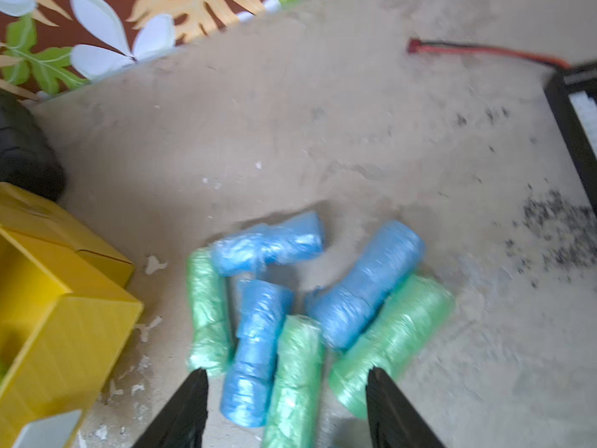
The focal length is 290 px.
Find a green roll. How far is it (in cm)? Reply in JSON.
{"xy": [417, 306], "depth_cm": 20.1}
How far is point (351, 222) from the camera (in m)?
0.270
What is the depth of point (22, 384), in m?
0.165
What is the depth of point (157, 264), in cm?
33.3
